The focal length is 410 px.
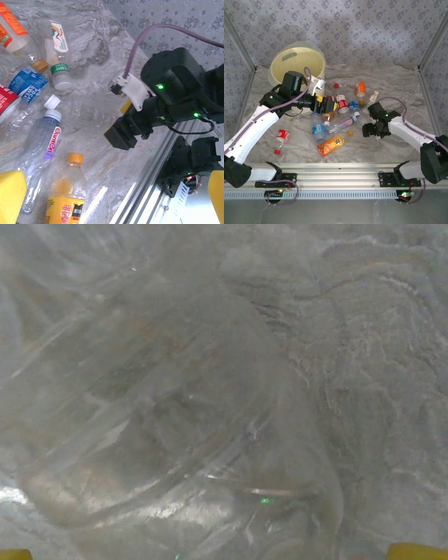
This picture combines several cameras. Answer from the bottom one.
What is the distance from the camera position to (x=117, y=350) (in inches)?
4.88

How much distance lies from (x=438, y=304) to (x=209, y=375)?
6.9cm

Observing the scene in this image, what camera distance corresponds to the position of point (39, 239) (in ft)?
0.389

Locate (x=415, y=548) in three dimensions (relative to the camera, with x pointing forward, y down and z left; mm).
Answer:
(86, 33, -40)

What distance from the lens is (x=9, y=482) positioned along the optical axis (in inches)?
5.18

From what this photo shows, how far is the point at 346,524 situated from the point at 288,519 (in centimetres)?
2.2

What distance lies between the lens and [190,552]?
12.9 cm

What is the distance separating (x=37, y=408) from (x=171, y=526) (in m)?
0.057

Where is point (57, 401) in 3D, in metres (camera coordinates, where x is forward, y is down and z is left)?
(0.127, 0.003, 0.052)

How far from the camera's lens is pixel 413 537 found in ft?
0.441

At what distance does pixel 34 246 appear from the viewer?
11.9 cm

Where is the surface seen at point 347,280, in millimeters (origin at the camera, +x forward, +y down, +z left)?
(121, -32, -35)

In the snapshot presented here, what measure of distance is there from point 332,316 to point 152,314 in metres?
0.053

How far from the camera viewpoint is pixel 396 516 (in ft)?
0.436

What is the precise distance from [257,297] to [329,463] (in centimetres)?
5.6

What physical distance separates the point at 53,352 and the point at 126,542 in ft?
0.214

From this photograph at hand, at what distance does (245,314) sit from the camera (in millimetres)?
122

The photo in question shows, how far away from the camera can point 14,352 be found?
124 mm
